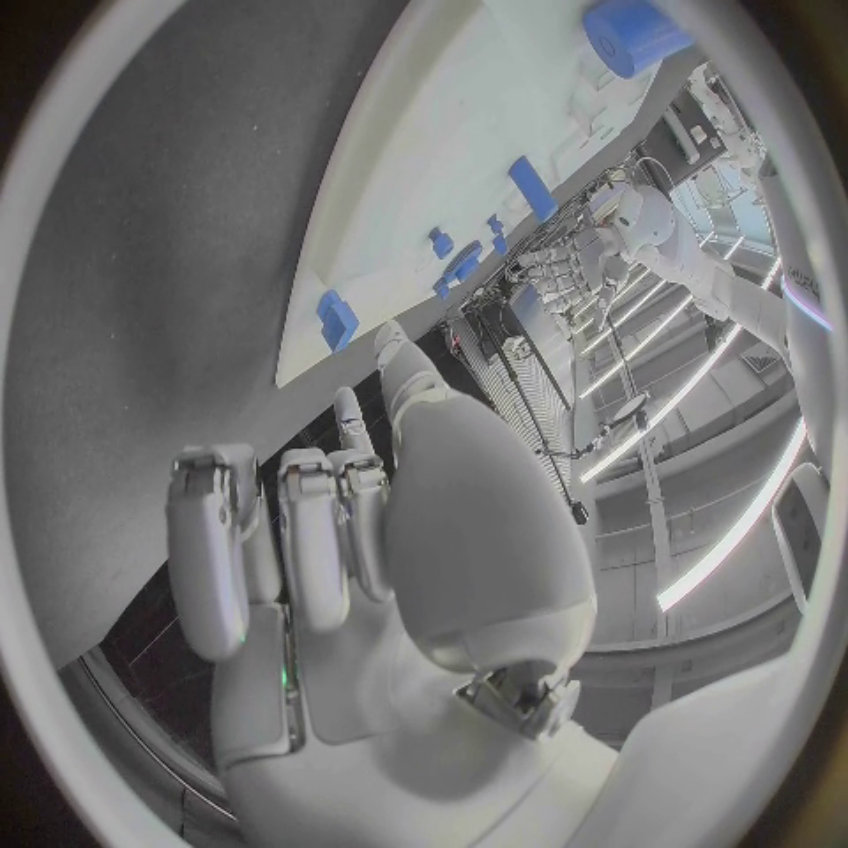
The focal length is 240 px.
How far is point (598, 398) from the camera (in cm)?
378.4
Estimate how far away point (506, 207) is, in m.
0.22
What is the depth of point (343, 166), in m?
0.06
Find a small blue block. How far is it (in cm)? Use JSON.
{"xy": [340, 322], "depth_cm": 13.1}
